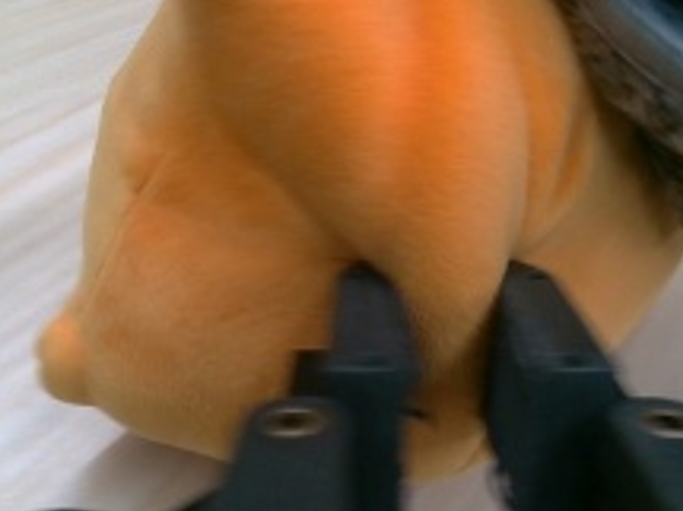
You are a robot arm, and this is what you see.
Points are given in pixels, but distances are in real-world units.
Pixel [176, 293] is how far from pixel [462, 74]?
1.9 inches
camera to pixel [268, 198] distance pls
3.6 inches
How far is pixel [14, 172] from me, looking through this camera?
8.3 inches
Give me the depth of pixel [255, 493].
2.4 inches
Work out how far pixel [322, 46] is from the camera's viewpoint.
3.2 inches
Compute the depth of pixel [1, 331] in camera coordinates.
6.9 inches
